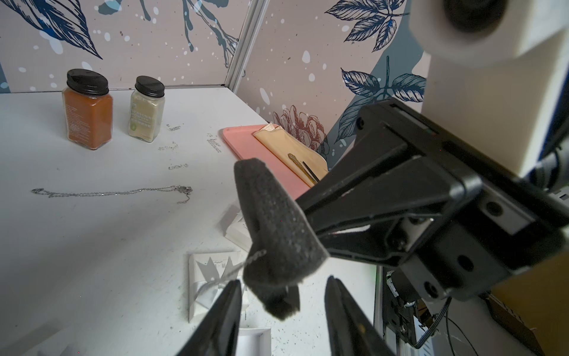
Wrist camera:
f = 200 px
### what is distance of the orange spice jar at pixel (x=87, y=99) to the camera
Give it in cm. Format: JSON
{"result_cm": 28.1}

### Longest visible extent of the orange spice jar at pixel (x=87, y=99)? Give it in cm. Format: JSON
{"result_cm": 11.0}

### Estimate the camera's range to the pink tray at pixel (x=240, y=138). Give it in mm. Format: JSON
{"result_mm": 561}

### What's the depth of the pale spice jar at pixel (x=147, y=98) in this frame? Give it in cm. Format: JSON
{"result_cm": 34.4}

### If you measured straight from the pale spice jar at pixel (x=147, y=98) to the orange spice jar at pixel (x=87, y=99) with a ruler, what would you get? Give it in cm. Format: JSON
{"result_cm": 7.9}

